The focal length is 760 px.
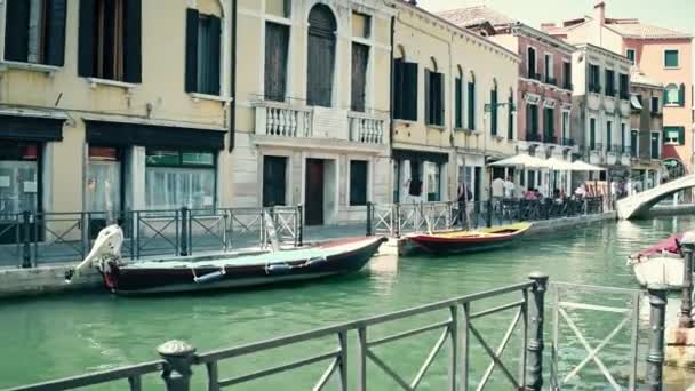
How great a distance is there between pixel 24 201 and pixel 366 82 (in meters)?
10.3

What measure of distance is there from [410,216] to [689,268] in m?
10.8

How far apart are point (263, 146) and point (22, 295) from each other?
798cm

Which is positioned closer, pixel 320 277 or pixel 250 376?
pixel 250 376

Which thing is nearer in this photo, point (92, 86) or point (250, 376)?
point (250, 376)

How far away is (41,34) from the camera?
1309 cm

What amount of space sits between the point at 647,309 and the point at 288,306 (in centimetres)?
480

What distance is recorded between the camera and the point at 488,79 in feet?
92.2

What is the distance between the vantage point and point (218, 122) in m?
16.5

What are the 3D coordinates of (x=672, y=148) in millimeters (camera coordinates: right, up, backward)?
(21469, 3132, -50250)

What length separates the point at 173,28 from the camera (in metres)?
15.4

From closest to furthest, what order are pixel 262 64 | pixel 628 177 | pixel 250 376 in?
pixel 250 376 < pixel 262 64 < pixel 628 177

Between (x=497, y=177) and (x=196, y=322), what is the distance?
21.6 m

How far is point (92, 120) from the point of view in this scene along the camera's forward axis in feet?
45.4

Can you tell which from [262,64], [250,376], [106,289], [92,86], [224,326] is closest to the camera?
[250,376]

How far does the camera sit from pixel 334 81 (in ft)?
64.5

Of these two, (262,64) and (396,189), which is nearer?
(262,64)

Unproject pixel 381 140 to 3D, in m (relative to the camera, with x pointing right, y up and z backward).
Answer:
(0.94, 1.55, -21.23)

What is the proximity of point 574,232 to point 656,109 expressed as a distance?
2512 cm

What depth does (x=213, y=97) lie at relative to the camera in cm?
1619

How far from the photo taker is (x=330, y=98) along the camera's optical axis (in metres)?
19.7

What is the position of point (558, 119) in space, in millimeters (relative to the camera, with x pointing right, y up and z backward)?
(9879, 3561, -35656)

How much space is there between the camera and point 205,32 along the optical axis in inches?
643
